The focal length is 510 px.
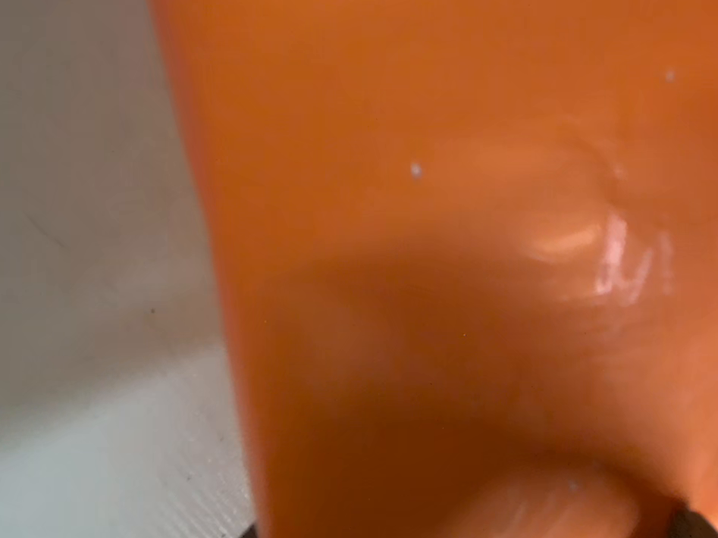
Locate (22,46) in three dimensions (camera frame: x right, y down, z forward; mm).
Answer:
(-63, -41, 117)

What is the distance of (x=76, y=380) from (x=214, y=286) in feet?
0.115

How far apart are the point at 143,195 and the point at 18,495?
0.071m

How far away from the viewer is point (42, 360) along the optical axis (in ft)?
0.437

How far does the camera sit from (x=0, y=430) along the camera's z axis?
0.136 m

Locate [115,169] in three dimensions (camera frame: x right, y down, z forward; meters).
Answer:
(-0.050, -0.021, 0.125)

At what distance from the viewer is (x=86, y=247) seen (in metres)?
0.129

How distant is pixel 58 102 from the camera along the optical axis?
0.120 m

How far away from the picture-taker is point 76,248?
128 millimetres

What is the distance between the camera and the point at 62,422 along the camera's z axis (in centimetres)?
13.8

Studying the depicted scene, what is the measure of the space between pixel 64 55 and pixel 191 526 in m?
0.109

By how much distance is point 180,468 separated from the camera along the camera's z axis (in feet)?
0.477

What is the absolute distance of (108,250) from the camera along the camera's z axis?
12.9 centimetres

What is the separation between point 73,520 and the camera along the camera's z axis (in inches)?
5.65

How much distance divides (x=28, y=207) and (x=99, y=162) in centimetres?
1.6

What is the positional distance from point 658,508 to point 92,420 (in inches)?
5.05

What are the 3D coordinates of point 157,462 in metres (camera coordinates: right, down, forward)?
(-0.047, 0.045, 0.144)
